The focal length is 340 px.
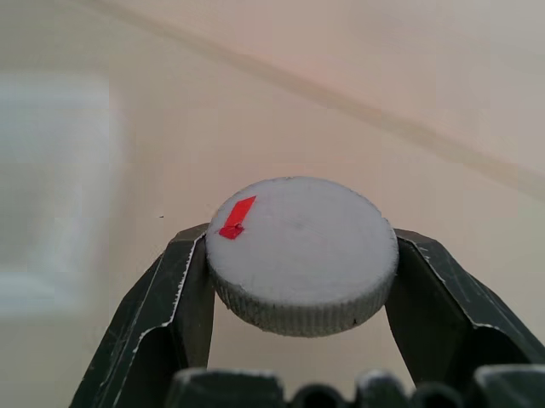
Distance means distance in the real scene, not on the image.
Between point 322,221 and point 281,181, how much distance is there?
0.020 m

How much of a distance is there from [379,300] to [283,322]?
2.2 cm

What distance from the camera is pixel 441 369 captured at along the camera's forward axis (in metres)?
0.065

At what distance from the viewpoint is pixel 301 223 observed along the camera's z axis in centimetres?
8.7

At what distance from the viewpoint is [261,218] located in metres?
0.089

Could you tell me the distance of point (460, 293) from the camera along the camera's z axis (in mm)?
64

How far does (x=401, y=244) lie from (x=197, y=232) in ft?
0.165

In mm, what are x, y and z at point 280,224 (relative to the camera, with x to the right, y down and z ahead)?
(3, 5, 86)

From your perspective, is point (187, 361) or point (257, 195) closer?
point (187, 361)

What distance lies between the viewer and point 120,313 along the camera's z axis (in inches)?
2.48

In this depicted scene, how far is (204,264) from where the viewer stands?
0.083 metres

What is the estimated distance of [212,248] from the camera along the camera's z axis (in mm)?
81

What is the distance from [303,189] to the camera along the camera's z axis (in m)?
0.097

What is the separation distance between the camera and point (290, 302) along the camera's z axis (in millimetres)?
70

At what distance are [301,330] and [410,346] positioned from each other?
2.5 centimetres

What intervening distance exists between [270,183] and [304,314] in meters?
0.042

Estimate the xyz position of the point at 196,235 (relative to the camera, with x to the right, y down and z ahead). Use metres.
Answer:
(-0.018, 0.008, 0.084)

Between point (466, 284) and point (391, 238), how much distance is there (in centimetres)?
2.0

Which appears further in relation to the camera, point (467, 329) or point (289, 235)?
point (289, 235)

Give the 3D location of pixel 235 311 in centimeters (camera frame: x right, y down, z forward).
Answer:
(-0.8, 2.4, 7.7)

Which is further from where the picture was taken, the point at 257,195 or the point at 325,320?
the point at 257,195
